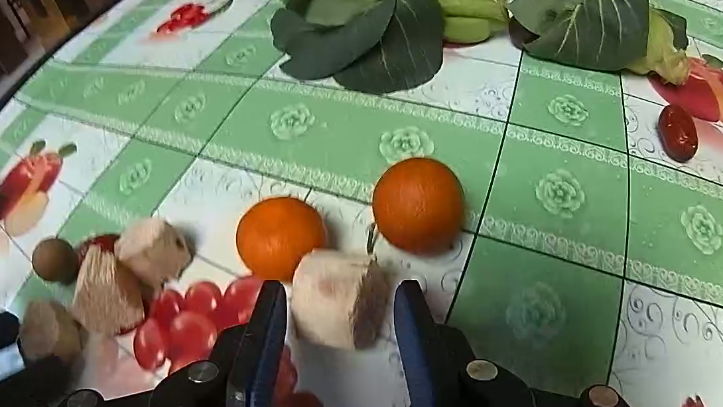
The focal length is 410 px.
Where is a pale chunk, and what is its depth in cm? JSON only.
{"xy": [340, 300], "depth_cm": 10.9}
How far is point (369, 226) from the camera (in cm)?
15.2
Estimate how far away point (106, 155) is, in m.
0.219
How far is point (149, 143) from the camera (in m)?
0.215
